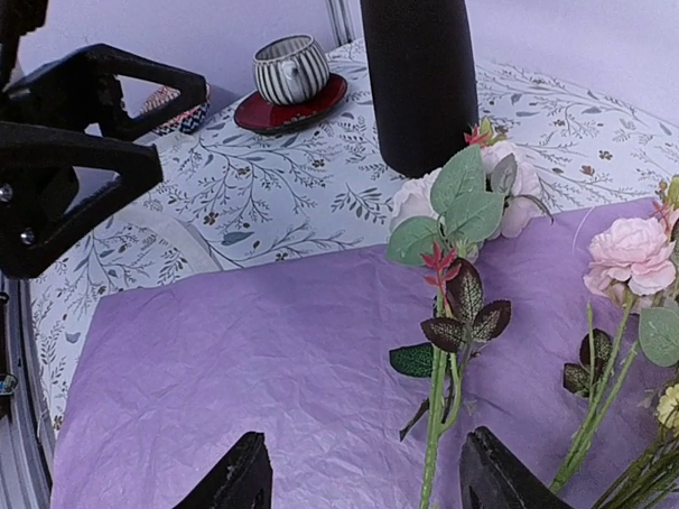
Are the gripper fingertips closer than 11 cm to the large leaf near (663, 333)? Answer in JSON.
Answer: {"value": false}
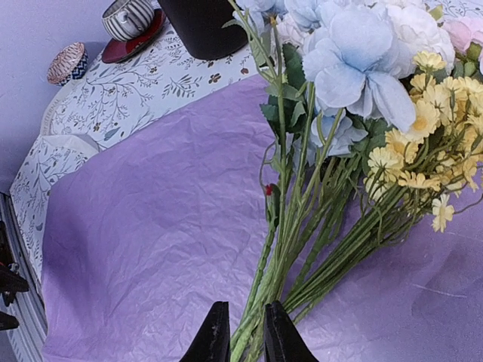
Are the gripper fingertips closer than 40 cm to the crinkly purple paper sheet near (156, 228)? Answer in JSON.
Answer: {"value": true}
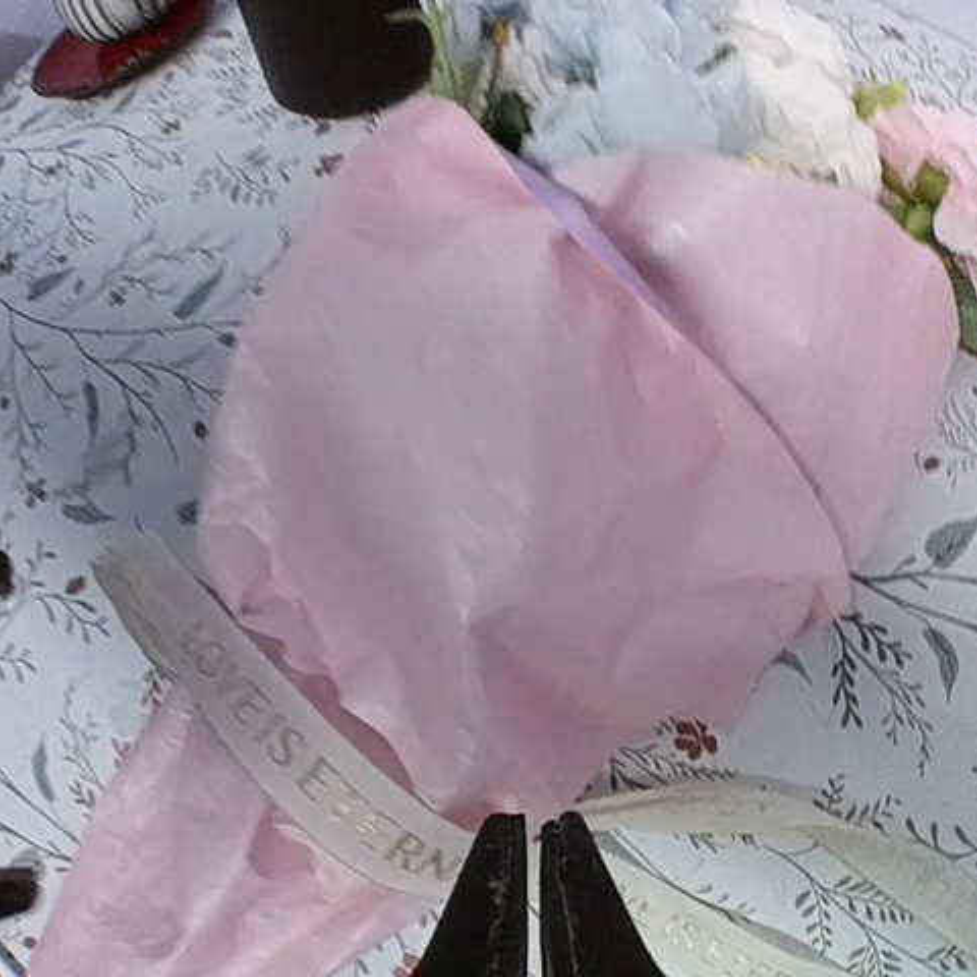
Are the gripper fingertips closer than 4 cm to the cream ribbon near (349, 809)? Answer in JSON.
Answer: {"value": false}
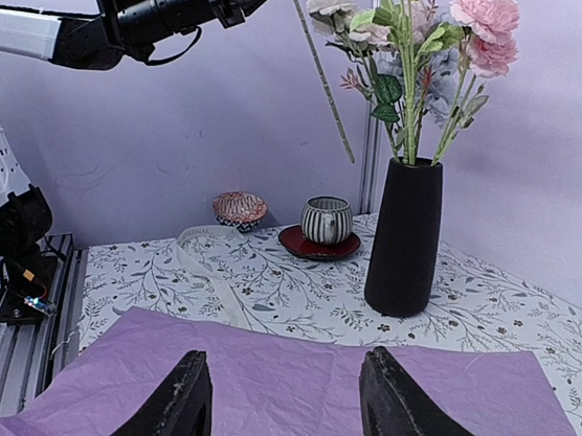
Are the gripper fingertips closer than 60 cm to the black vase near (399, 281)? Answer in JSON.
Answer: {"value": true}
